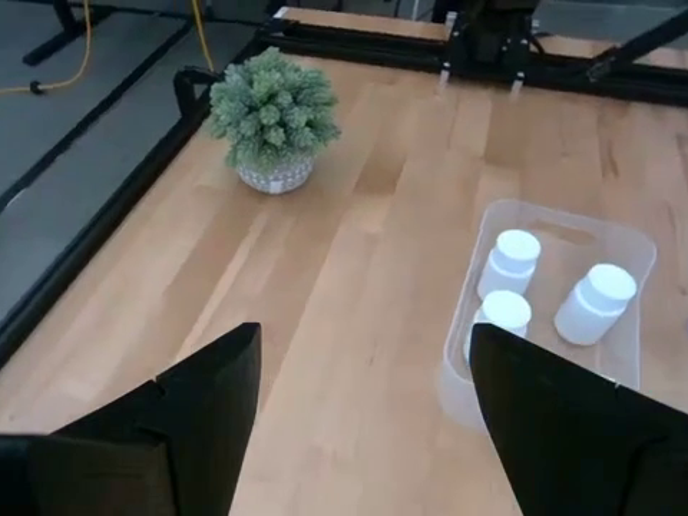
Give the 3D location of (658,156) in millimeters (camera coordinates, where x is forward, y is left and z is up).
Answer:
(635, -410, 132)

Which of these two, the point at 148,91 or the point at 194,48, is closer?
the point at 148,91

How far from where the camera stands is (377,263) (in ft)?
1.65

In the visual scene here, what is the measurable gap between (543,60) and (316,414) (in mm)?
673

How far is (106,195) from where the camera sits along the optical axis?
6.357ft

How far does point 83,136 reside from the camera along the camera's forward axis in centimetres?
222.7

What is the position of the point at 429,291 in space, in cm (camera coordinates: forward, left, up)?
(48.1, -8.6, -3.4)

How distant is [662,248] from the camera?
529 mm

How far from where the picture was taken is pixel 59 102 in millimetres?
2445

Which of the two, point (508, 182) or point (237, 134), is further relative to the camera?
point (508, 182)

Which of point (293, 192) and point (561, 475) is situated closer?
point (561, 475)

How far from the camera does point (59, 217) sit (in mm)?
1848

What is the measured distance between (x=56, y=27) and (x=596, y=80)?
362.3 centimetres

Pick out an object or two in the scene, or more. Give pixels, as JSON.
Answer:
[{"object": "clear plastic basket", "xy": [621, 250]}]

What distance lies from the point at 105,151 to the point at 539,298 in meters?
2.22

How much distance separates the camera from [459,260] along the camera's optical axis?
0.51 m

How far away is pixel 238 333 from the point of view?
0.324 ft

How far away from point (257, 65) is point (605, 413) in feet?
1.65
